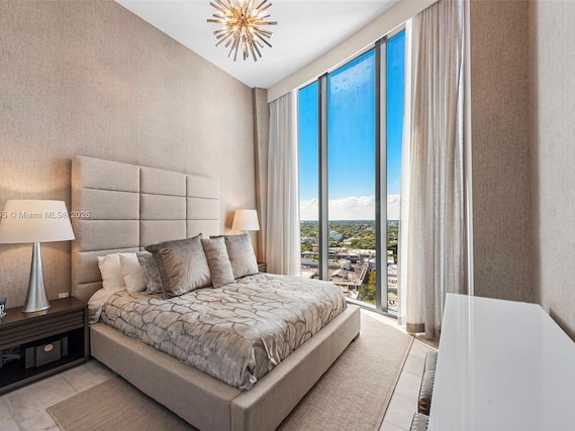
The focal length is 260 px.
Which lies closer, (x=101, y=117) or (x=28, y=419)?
(x=28, y=419)

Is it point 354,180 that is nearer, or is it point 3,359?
point 3,359

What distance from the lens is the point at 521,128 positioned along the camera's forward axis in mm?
1448

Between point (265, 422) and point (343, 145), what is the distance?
3224mm

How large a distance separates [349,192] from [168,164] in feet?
7.69

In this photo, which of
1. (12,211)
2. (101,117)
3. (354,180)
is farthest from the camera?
(354,180)

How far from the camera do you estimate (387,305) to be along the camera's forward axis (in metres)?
3.20

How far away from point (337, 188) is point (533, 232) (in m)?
2.46

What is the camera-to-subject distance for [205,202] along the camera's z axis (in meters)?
3.52

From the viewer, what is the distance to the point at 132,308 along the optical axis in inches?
76.7

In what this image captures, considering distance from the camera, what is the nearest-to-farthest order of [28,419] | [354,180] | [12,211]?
[28,419] < [12,211] < [354,180]

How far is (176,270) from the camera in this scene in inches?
86.3

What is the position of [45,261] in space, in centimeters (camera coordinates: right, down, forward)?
(-203, 39, 219)

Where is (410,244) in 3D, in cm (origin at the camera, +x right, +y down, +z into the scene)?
(123, 29, 264)

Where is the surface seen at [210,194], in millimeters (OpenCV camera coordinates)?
(-1056, -291, 3597)

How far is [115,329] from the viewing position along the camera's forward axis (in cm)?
202

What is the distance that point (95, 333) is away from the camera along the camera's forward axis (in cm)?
205

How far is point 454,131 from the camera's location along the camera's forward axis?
239 centimetres

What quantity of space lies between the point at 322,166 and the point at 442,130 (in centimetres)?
166

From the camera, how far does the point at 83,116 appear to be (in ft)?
7.98

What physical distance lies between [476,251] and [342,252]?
218cm

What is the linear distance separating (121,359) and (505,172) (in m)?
2.71

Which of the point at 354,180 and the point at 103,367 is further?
the point at 354,180
